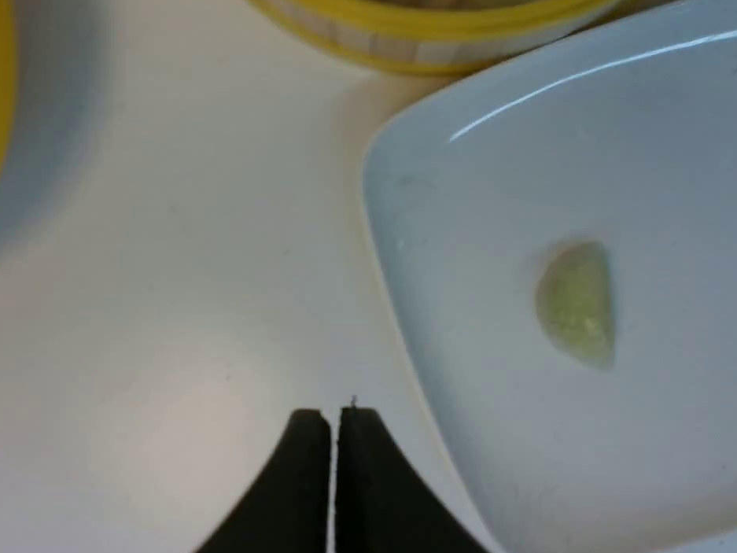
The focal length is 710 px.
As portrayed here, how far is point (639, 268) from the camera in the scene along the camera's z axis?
1.147ft

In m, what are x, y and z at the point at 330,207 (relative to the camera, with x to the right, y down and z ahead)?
(-0.018, -0.034, 0.346)

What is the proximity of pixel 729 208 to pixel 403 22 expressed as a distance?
183 millimetres

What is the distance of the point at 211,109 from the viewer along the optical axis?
342 millimetres

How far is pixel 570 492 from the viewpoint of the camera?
13.94 inches

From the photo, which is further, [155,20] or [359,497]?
[155,20]

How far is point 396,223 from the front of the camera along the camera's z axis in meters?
0.341

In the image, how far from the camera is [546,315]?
0.348 metres

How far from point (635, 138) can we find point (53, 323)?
0.969 feet

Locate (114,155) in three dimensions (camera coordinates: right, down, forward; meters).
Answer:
(-0.124, -0.059, 0.342)

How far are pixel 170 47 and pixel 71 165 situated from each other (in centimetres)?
7.5

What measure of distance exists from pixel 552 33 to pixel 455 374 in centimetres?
15.9

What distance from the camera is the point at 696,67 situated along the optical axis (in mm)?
342

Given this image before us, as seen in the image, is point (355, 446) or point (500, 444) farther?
point (500, 444)

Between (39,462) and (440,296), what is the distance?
0.714 ft

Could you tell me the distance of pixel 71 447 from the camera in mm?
349

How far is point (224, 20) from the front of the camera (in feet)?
1.114

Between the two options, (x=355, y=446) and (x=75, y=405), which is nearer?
(x=355, y=446)

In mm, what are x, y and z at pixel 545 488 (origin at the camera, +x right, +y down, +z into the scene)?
(86, 104, 354)

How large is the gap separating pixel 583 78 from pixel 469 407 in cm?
16.4

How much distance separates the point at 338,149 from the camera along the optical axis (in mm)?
345
